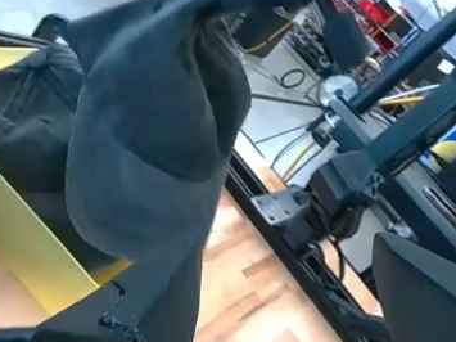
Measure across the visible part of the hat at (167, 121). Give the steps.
Actual size ≈ 12.5 cm
Endpoints: (73, 122), (241, 121)
Apparent size = sqrt((241 - 73)^2 + (122 - 121)^2) = 168 px
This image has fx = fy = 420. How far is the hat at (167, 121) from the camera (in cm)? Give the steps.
Depth = focal length * actual size / apparent size = 420 * 12.5 / 168 = 31.2 cm
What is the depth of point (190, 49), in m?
0.290
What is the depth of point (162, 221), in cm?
32.4
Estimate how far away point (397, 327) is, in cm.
9.2
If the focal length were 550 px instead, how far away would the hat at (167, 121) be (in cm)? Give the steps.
Depth = focal length * actual size / apparent size = 550 * 12.5 / 168 = 40.9 cm
